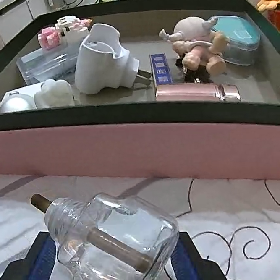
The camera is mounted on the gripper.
closest to cam between the spot at (94, 175) and the spot at (271, 108)?
spot at (271, 108)
From the camera, how far is the spot at (223, 2) in inches? Leave out the unit.
11.0
The spot at (172, 163) and the spot at (193, 41): which of them is farther from the lens?
spot at (193, 41)
please estimate depth for the spot at (198, 154)
Give it in inches. Leave out the unit.
5.8
Camera distance of the spot at (243, 24) in inches? Leave out the unit.
9.8
